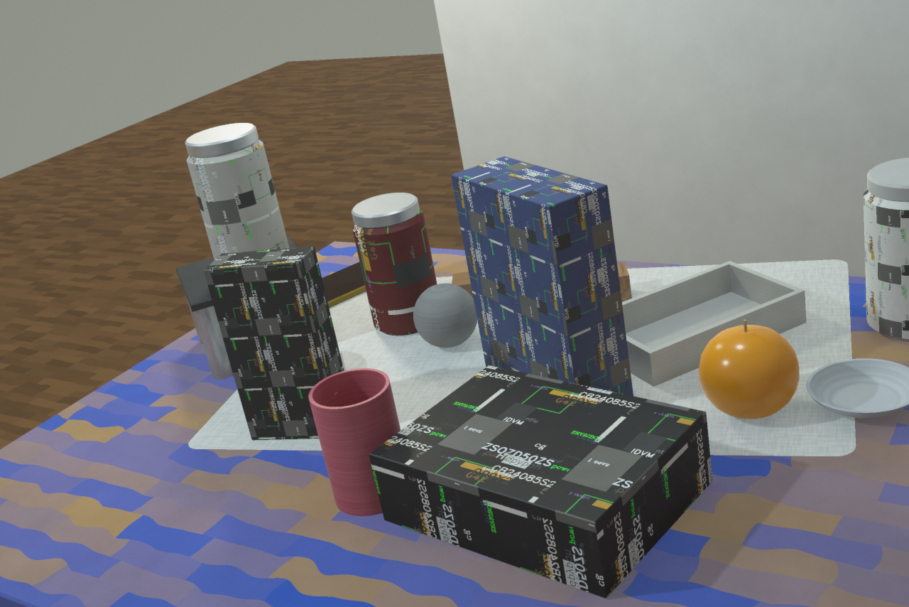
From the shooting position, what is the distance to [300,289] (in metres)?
0.953

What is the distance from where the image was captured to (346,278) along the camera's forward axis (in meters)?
1.355

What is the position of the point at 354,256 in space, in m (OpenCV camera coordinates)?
(-0.131, -0.061, 1.447)

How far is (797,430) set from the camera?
2.929ft

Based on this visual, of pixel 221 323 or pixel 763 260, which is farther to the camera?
pixel 763 260

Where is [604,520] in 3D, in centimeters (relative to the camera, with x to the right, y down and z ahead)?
(9.9, 14.4, 73.0)

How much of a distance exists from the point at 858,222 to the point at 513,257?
71.0 cm

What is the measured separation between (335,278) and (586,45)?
0.522 meters

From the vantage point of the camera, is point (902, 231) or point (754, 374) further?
point (902, 231)

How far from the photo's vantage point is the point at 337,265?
1429 millimetres

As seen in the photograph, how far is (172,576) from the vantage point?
0.858m

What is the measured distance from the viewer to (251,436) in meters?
1.035

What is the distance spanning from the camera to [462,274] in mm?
1270

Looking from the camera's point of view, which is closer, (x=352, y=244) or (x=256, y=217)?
(x=256, y=217)

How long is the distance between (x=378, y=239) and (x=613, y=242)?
0.304 metres

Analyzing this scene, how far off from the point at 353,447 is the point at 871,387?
0.436 meters

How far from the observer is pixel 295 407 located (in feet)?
3.308
